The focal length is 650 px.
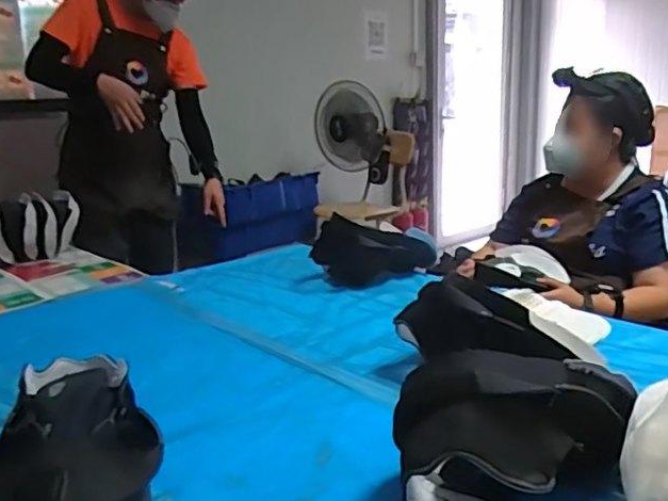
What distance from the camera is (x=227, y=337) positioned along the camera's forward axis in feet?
3.653

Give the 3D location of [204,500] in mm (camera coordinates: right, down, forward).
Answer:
(-132, 254, 666)

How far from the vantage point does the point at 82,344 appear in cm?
113.1

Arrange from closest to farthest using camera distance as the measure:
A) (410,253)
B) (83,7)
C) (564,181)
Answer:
(410,253), (564,181), (83,7)

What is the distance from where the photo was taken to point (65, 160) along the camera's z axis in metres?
2.231

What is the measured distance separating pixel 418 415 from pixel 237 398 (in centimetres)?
35.3

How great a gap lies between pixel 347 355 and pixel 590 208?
88.7cm

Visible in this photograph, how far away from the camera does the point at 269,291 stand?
1332 millimetres

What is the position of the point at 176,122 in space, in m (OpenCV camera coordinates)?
(-0.556, -0.454, 2.323)

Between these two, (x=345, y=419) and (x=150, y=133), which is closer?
(x=345, y=419)

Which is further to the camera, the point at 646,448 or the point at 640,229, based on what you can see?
the point at 640,229

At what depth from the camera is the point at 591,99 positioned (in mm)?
1532

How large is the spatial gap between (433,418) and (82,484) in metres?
0.315

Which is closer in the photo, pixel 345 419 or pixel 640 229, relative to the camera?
pixel 345 419

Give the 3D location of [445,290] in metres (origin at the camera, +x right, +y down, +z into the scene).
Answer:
(0.155, 0.056, 0.889)

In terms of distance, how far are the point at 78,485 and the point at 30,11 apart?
2.493 m

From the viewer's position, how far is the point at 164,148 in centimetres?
231.5

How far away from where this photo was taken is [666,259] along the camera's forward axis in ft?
4.769

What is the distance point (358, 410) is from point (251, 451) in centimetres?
14.6

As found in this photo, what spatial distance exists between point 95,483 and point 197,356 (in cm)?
42.7

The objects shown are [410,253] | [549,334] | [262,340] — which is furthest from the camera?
[410,253]

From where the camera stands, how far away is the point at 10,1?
2541 millimetres

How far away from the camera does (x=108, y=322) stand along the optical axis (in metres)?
1.224
